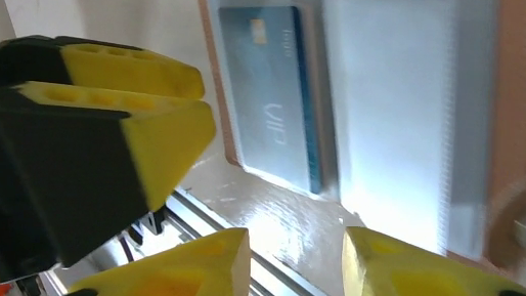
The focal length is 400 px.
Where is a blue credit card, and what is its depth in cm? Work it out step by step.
Position in the image: (269, 102)
Endpoints: (257, 7), (280, 180)
Apparent size = √((280 - 257)² + (180 - 7)²) = 175 px
Physical size ≈ 8.5 cm
Depth = focal length × physical size / apparent size = 400 × 8.5 / 175 = 19.4 cm
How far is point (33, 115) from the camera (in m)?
0.11
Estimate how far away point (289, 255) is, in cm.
24.3
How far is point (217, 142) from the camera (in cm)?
25.9
